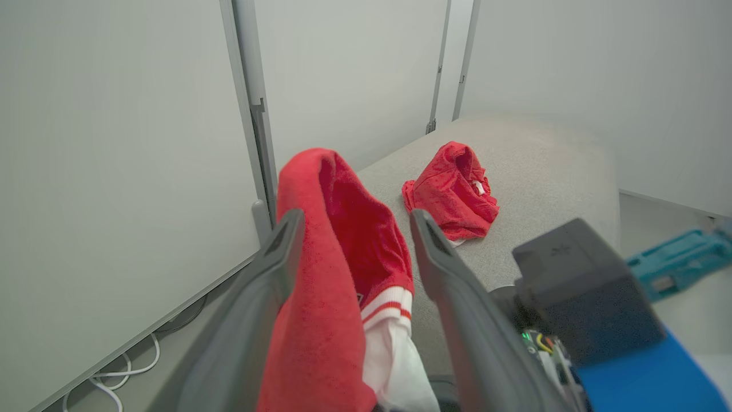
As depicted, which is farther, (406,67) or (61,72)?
(406,67)

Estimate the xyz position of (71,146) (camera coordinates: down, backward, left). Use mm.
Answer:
(-79, -418, 462)

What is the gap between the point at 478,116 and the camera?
3.687 ft

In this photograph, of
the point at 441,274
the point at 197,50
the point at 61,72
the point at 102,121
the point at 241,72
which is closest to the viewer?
the point at 441,274

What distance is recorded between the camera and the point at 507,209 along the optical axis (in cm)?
51.1

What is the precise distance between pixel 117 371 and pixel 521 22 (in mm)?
1702

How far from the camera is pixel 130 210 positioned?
0.513 metres

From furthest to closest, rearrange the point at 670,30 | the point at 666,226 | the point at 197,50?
the point at 666,226, the point at 670,30, the point at 197,50

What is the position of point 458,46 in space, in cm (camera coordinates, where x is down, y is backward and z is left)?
(-71.3, -131.3, -44.1)

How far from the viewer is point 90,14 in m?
0.387

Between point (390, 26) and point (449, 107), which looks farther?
point (449, 107)

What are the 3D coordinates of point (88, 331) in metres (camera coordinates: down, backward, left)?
(0.259, -0.508, 0.533)

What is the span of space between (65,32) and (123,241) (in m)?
0.356

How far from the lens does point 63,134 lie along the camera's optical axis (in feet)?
1.328

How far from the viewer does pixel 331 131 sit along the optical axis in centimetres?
91.7

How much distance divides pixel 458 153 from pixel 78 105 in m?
0.588

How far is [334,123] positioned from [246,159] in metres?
0.327

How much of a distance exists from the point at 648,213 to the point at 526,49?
2.865ft

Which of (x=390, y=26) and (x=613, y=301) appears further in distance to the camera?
(x=390, y=26)

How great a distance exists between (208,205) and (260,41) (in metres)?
0.391

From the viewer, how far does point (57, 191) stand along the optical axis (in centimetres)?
41.7

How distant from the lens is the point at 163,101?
0.506 meters

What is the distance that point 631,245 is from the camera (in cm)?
96.9
